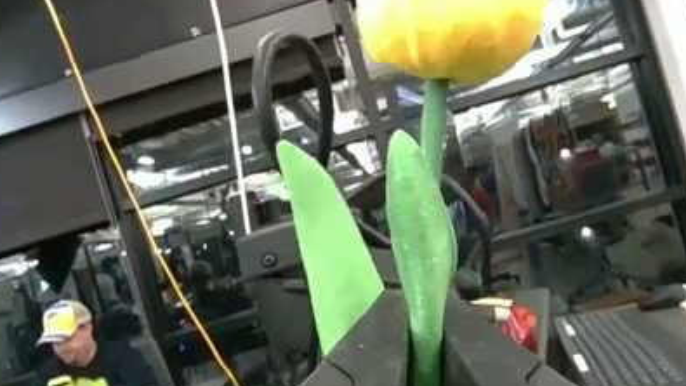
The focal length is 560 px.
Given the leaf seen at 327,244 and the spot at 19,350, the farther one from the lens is the spot at 19,350.
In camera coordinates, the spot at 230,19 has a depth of 3.1 metres.
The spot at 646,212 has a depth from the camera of 3.3 metres.
